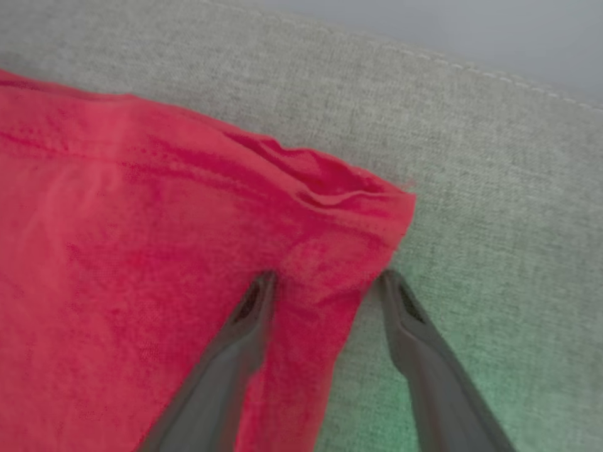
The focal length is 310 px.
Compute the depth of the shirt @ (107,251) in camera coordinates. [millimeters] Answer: About 114 millimeters
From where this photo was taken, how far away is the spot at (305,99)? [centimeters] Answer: About 12.3 centimeters
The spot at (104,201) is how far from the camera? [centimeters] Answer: About 11.5 centimeters
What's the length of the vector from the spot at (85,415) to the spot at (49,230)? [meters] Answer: About 0.065 meters
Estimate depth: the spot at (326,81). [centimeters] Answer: About 12.4 centimeters
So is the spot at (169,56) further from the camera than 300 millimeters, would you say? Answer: No
